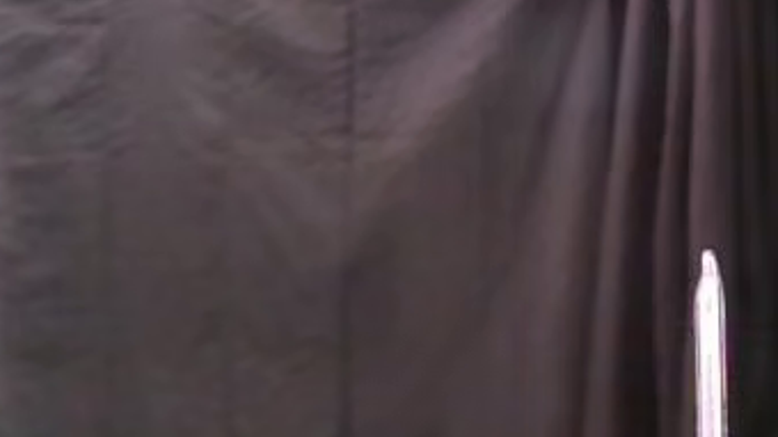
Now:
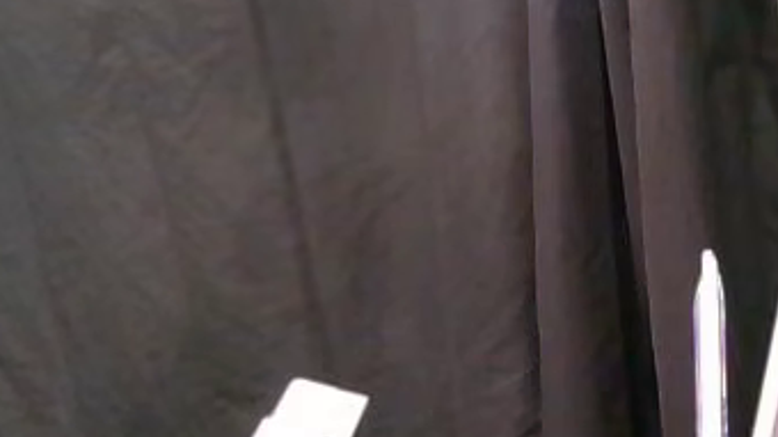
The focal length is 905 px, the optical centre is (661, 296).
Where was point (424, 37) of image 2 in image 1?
[492, 366]
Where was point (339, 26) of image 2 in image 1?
[417, 347]
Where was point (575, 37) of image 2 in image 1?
[631, 393]
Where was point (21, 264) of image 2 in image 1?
out of view
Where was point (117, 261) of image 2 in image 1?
out of view
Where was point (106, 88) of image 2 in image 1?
[198, 378]
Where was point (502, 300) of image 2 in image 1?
out of view
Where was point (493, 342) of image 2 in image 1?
out of view
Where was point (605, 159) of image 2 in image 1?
out of view
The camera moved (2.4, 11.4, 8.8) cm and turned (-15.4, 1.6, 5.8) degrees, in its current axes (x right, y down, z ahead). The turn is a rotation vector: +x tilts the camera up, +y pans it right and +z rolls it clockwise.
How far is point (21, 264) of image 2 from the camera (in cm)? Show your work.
Match in image 1: out of view, so can't triangulate
Depth ≈ 118.8 cm
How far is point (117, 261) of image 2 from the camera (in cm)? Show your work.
Match in image 1: out of view, so can't triangulate
Depth ≈ 118.7 cm
